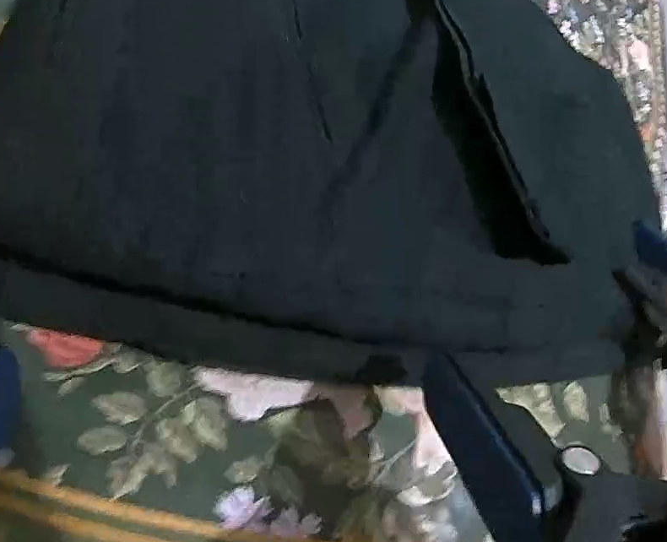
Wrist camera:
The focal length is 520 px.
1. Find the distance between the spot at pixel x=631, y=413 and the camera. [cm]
About 21 centimeters from the camera.
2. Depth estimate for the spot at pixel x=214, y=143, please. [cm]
Maybe 14 centimeters.
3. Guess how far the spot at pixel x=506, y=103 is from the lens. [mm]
Somewhere near 186 millimeters.
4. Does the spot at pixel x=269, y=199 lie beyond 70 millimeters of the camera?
yes
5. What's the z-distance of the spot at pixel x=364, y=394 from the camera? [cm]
The depth is 13 centimeters.
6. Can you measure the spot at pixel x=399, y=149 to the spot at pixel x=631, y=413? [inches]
They're about 6 inches apart.
